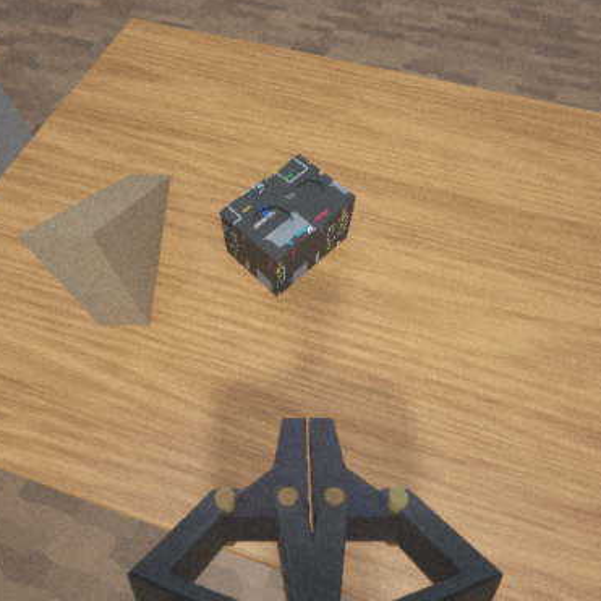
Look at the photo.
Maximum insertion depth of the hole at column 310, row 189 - 0.3 cm
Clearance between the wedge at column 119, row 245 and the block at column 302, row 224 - 6.1 cm
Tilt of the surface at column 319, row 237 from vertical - 1°
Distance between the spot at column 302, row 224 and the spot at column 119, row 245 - 13.7 cm
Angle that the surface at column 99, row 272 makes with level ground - 90°
